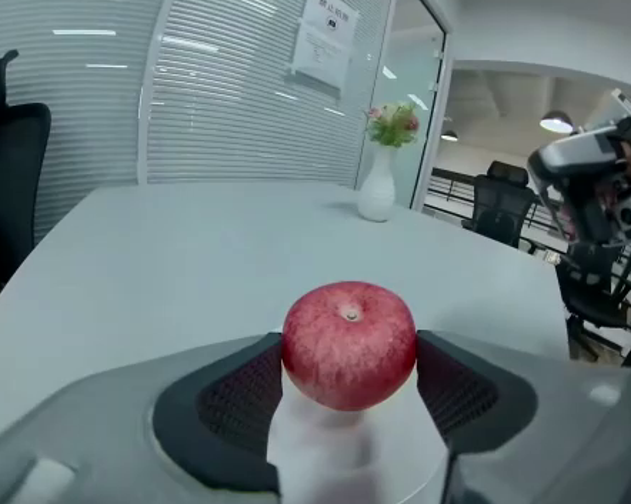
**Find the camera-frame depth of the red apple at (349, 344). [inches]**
3.3 in.

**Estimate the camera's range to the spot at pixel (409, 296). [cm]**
26.4 cm.

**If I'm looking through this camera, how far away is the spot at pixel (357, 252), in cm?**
37.4 cm.

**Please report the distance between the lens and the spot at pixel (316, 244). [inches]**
15.2 in.

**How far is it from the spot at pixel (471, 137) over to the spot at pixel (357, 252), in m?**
5.577 m.

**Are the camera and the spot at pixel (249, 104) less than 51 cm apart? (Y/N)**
N.

